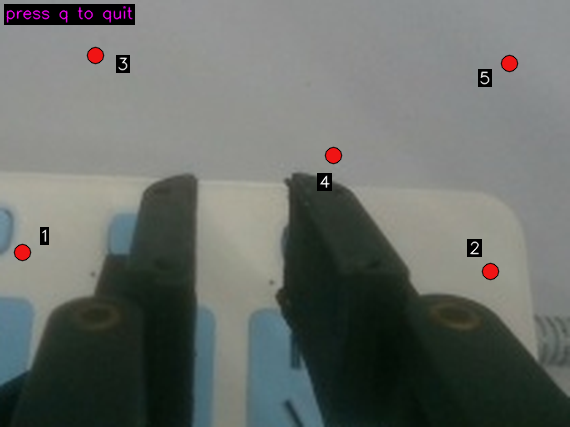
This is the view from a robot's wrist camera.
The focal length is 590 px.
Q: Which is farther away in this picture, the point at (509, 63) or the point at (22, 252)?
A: the point at (509, 63)
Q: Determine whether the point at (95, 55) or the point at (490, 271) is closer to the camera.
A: the point at (490, 271)
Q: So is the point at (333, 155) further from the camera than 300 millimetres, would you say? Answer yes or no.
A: no
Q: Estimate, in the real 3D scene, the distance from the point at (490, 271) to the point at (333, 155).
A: about 56 millimetres
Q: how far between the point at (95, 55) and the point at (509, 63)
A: about 132 millimetres
